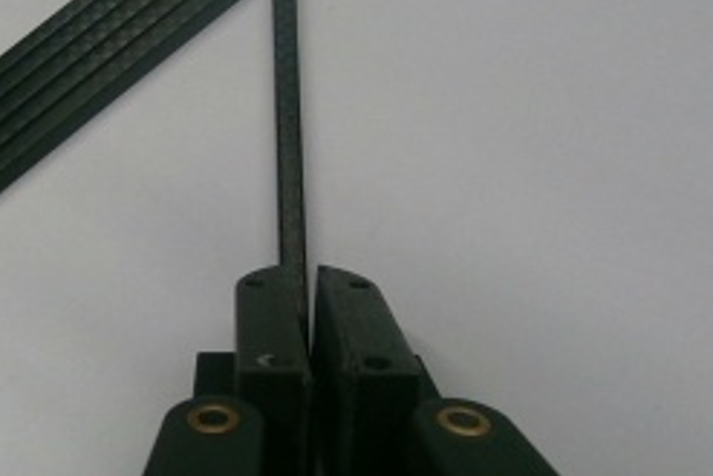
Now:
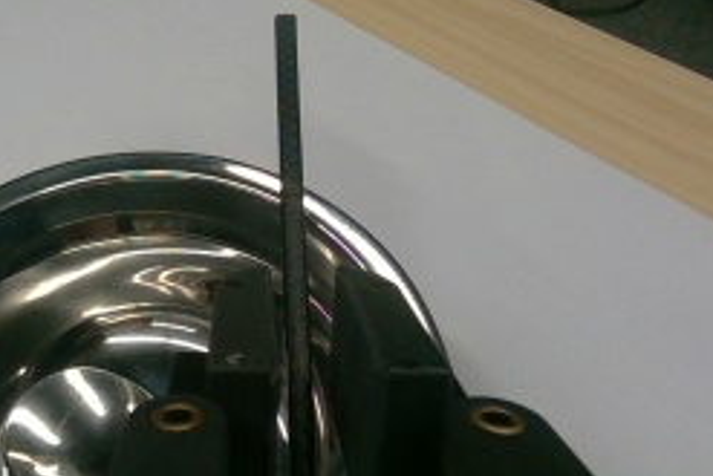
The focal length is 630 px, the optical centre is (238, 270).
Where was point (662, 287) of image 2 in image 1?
out of view
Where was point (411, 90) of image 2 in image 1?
out of view
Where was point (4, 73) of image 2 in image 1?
out of view
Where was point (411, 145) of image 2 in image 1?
out of view
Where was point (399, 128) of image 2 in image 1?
out of view
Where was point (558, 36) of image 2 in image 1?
out of view
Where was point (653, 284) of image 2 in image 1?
out of view
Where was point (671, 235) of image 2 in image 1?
out of view
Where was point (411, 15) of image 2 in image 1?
out of view
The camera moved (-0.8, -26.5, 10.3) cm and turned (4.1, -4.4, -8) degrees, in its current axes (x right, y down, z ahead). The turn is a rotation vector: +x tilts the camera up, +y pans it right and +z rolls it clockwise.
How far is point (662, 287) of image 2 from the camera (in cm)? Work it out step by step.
Match in image 1: out of view, so can't triangulate
Estimated depth ~ 19.3 cm
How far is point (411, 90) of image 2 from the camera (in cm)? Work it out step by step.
Match in image 1: out of view, so can't triangulate
Estimated depth ~ 24.8 cm
